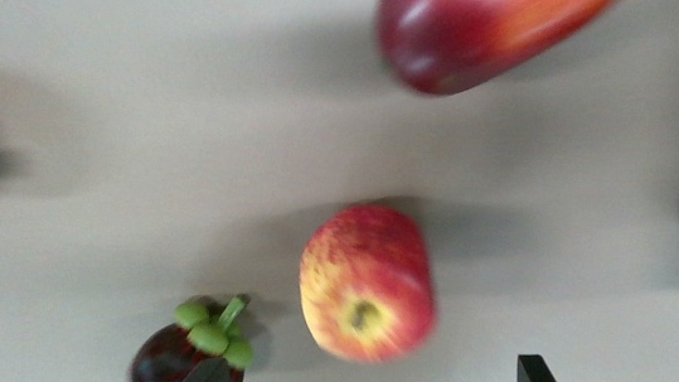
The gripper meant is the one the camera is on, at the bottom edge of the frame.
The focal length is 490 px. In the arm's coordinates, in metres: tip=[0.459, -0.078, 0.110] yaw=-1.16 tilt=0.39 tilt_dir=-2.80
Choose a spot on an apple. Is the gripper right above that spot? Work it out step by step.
Apple: at (365, 271)
Where the gripper would land: (387, 251)
Gap right in the picture ≈ -0.010 m
Gap up in the picture ≈ -0.005 m
Picture right, in the arm's axes = (cos(yaw), sin(yaw)) = (cos(-1.16), sin(-1.16)) = (0.399, -0.917)
Picture up, in the arm's axes = (-sin(yaw), cos(yaw)) = (0.917, 0.399)
Move = gap right × picture right + gap up × picture up = -0.010 × (0.399, -0.917) + (-0.005) × (0.917, 0.399) = (-0.009, 0.007) m
Goal = tip + move = (0.459, -0.078) + (-0.009, 0.007) = (0.450, -0.071) m
Length of the move = √((-0.009)² + 0.007²) = 0.011 m
Lined up (within 0.02 m)? 0.011 < 0.02, so yes
